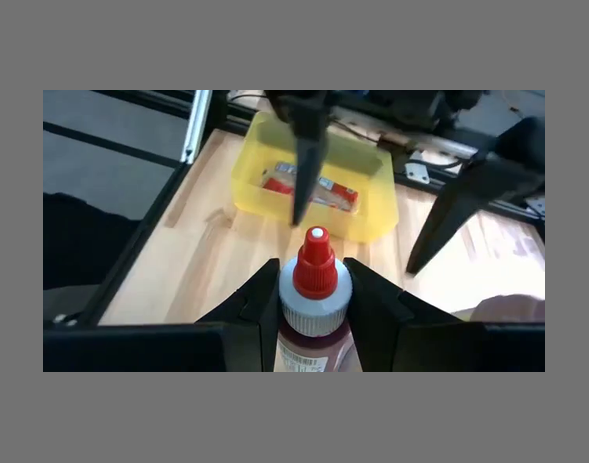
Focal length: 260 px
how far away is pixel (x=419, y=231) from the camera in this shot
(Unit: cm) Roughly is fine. 47
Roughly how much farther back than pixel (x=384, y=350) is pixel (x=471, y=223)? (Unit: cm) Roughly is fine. 45
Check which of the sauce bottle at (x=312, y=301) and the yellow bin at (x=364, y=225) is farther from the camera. yellow bin
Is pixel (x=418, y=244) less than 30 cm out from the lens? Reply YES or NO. YES
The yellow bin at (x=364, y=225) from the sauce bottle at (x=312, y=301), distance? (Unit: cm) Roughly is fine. 31
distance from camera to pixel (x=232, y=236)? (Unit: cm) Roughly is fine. 37
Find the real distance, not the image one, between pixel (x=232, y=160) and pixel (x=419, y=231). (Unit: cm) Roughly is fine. 36
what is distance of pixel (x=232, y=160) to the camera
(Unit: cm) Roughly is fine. 46
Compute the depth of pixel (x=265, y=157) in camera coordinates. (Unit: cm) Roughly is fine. 48
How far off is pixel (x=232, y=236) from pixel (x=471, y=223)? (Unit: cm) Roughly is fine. 48
